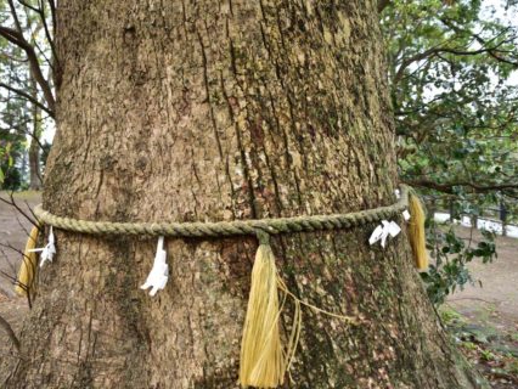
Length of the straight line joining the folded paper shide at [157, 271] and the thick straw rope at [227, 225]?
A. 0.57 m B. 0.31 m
B
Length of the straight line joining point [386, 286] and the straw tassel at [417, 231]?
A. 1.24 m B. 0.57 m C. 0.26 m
B
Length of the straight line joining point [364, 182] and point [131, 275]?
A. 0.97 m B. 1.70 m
A
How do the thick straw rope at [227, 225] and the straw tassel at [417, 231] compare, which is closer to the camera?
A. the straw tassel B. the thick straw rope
B
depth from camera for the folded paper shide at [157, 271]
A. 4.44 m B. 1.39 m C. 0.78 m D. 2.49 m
D
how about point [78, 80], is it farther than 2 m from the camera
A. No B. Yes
B
